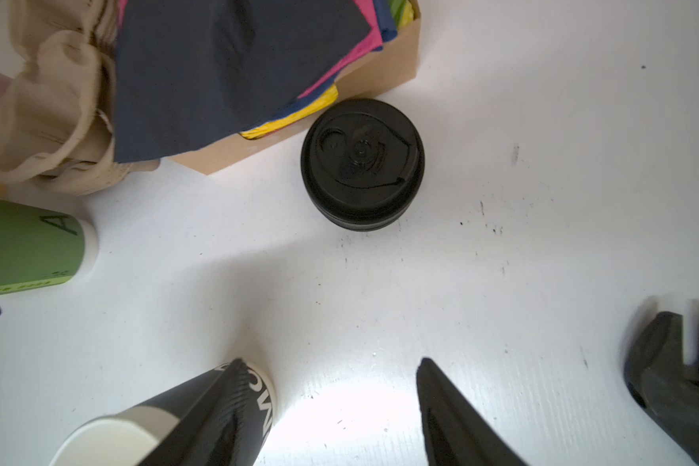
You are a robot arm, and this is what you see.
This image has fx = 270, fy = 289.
After turning this image 90 degrees to the left, is the green paper cups at 20,246 in the bottom or top half? Answer: bottom
Suppose you skip the green paper cups at 20,246 except when it is nearer the camera than the cup at 107,439. Do you skip the green paper cups at 20,246? Answer: yes
Which direction, left or right, would the cup at 107,439 travel in this view if relocated farther from the gripper on the same side? Answer: left
Suppose a depth sensor's output is colored so far things are bright and near things are dark. Which of the cup at 107,439 or the green paper cups at 20,246 shows up darker? Answer: the cup
If someone viewed this photo upside down, would the cup at 107,439 look lower than the green paper cups at 20,246 to them? Answer: no
